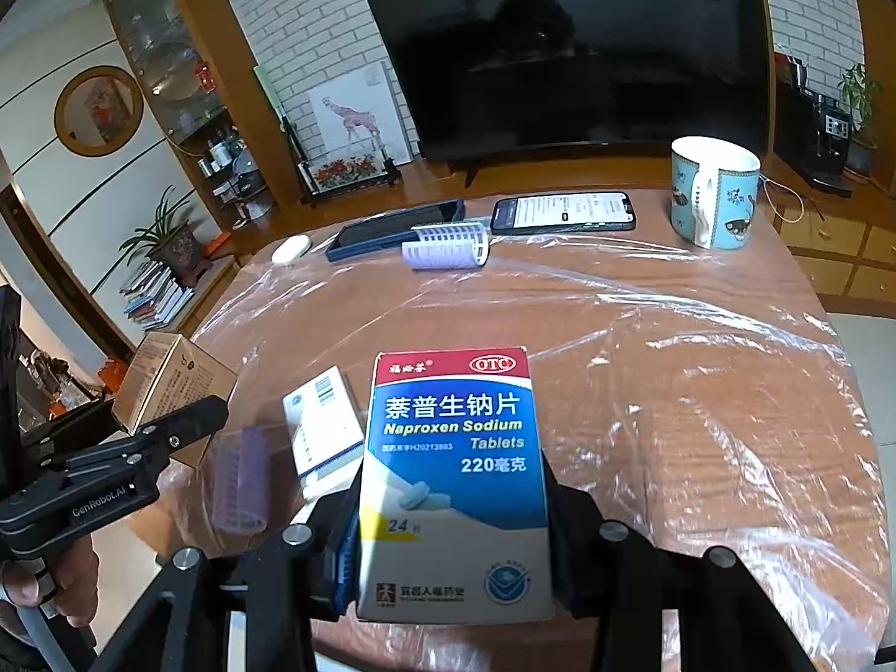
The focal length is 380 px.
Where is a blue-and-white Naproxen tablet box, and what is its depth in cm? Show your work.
Location: (456, 480)
Endpoints: (360, 491), (544, 483)
Size in the image = √((544 - 360)² + (491 - 483)²) = 184 px
True size ≈ 4.5 cm
Distance from the camera = focal length × true size / size in the image = 380 × 4.5 / 184 = 9.3 cm
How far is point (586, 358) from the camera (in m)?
0.242
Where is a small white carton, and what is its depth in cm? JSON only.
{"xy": [322, 424], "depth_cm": 24.6}
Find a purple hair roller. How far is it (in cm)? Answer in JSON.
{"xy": [242, 480], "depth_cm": 21.2}
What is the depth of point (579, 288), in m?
0.285
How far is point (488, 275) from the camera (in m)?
0.325
